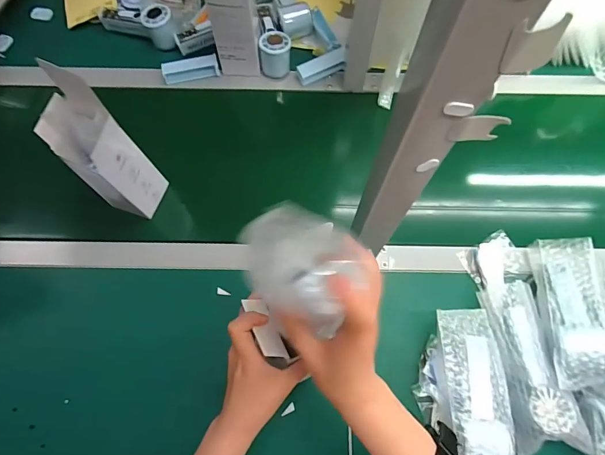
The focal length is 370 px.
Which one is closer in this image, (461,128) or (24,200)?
(461,128)

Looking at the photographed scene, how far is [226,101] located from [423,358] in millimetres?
582

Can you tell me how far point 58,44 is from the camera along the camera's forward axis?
738mm

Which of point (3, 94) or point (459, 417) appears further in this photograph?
point (3, 94)

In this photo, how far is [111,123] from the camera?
447mm

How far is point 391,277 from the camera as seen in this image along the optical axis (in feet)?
1.878

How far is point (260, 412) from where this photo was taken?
34.5 centimetres

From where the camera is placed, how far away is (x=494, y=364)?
0.477 metres

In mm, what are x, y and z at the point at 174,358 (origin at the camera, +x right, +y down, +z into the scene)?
(-225, 229, 644)

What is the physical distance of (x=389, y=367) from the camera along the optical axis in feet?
1.819

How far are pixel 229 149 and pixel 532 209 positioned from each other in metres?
0.572

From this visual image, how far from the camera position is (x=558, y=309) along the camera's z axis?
488 mm

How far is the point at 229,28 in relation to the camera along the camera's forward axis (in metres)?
0.593

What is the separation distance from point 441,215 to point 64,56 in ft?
2.614

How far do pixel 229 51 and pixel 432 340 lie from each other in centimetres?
57.4

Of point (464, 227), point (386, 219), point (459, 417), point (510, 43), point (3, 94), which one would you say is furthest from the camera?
point (3, 94)

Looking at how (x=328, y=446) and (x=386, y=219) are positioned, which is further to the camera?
(x=328, y=446)

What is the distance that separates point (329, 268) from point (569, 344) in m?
0.390

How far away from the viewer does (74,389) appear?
0.524 m

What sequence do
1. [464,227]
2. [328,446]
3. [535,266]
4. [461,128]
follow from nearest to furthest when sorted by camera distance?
[461,128], [328,446], [535,266], [464,227]

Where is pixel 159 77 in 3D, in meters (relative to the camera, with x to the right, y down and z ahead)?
(-0.258, -0.271, 0.665)

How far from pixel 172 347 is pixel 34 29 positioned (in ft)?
2.247

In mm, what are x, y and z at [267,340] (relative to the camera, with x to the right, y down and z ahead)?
(-32, 106, 344)
